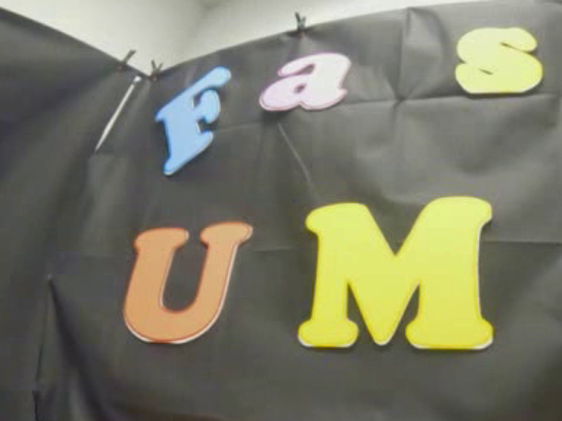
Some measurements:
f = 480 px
pixel (x=228, y=111) vs pixel (x=519, y=198) nearer ... Pixel (x=519, y=198)
pixel (x=267, y=176) camera depth ... 107.6 centimetres
pixel (x=278, y=388) ↔ pixel (x=228, y=111) distance ... 85.0 centimetres
farthest of pixel (x=497, y=201) and pixel (x=507, y=19) ... Pixel (x=507, y=19)
pixel (x=552, y=142) distance from viewpoint ... 81.8 centimetres
estimated depth of pixel (x=278, y=388) ... 79.0 centimetres
